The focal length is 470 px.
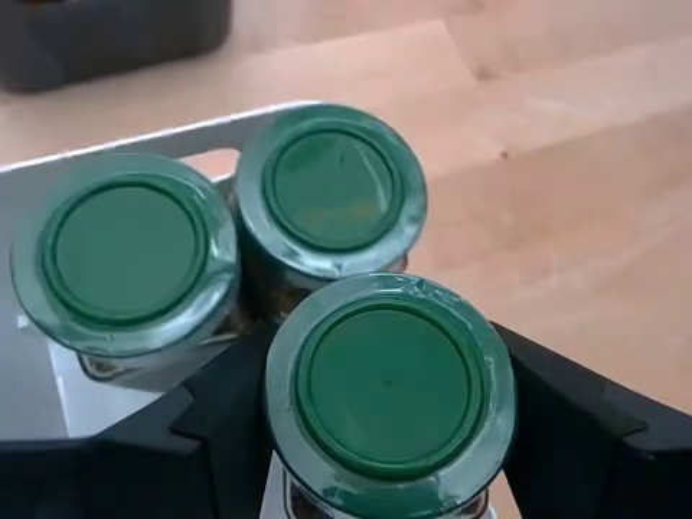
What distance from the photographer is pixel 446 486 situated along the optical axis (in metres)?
0.072

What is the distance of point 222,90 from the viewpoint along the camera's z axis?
23.2 cm

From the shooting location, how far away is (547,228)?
0.814 ft

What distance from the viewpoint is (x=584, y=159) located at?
26.7 centimetres

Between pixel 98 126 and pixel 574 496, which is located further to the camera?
pixel 98 126

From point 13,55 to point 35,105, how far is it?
1.07 inches

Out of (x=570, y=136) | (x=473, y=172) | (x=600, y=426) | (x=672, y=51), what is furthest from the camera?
(x=672, y=51)

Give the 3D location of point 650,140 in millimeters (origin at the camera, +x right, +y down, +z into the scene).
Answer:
(179, -70, 281)

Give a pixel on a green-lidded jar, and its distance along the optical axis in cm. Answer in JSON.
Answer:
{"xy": [388, 382], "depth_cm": 7.9}

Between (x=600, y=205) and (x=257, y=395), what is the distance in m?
0.243

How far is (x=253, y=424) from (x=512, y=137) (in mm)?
232

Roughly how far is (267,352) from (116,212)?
1.68 inches

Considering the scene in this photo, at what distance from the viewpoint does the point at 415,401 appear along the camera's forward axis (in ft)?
0.255

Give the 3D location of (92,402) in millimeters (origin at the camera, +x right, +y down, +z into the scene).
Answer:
(-100, 56, 178)

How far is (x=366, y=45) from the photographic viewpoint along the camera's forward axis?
0.848 feet

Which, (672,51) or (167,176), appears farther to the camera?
(672,51)

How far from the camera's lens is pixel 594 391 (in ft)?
0.232

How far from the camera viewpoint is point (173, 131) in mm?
131
